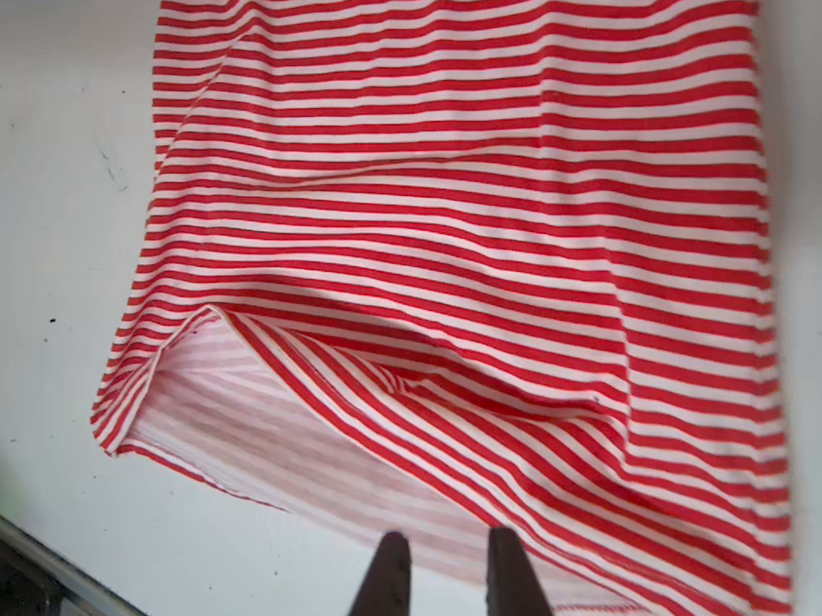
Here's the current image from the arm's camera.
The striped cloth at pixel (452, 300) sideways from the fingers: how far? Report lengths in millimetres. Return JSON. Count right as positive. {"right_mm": 7}
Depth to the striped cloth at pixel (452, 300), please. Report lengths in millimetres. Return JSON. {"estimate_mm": 267}
